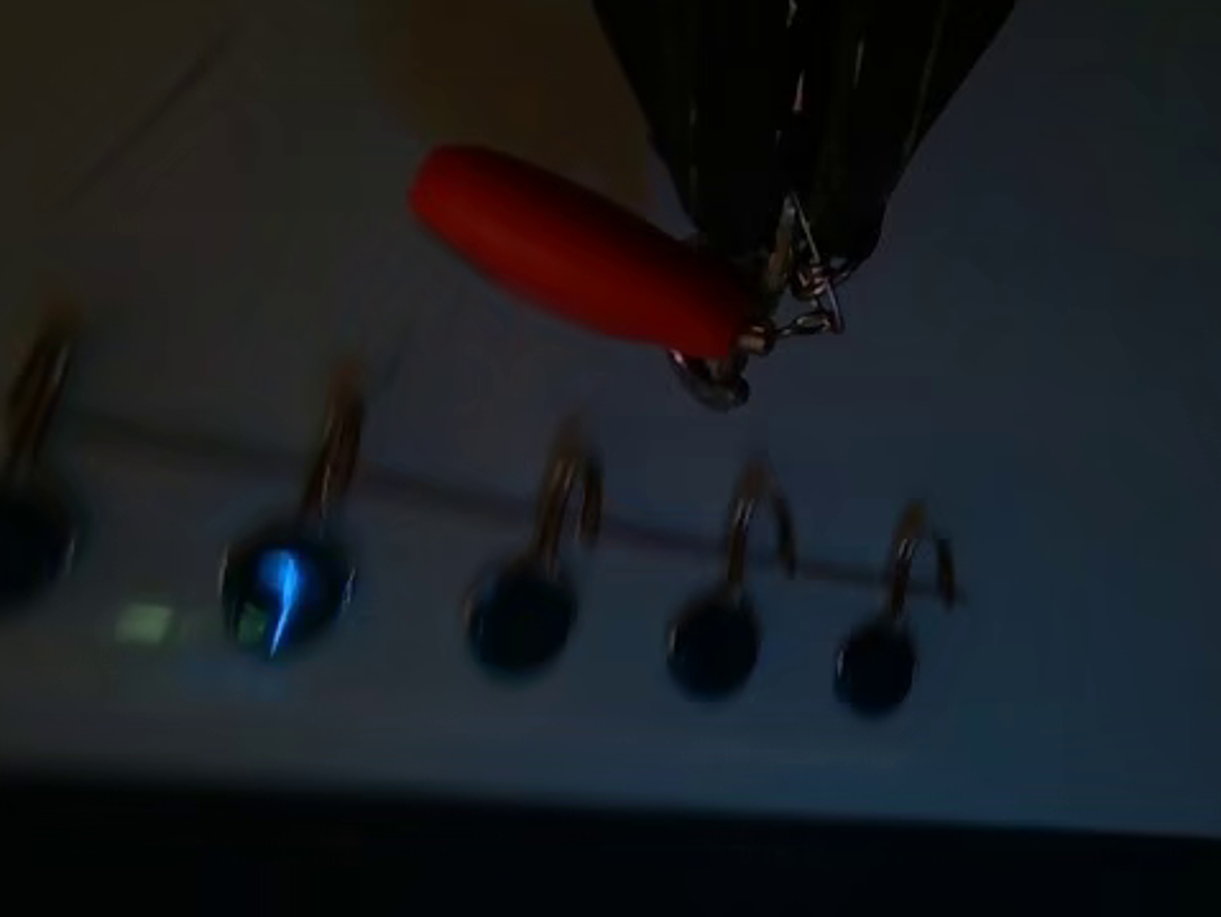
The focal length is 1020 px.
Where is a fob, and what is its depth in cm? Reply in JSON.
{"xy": [573, 251], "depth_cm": 11.2}
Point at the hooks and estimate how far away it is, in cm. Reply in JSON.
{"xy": [527, 583], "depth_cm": 16.8}
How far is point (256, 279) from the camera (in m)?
0.15
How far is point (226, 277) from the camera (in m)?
0.14
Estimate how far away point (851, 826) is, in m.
0.20
